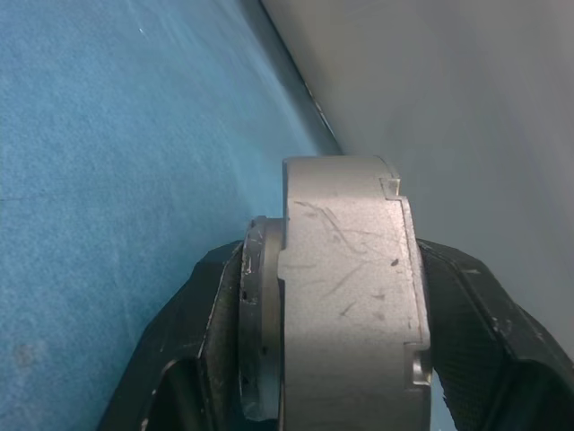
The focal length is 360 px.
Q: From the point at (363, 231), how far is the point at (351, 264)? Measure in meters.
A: Looks like 0.009 meters.
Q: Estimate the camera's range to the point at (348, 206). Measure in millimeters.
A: I'd say 81 millimeters.
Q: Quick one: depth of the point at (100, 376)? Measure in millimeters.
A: Roughly 83 millimeters from the viewpoint.
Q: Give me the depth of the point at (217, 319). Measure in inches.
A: Approximately 2.7 inches.
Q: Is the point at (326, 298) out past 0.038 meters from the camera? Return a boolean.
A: true
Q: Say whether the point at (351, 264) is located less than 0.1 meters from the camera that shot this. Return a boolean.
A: true
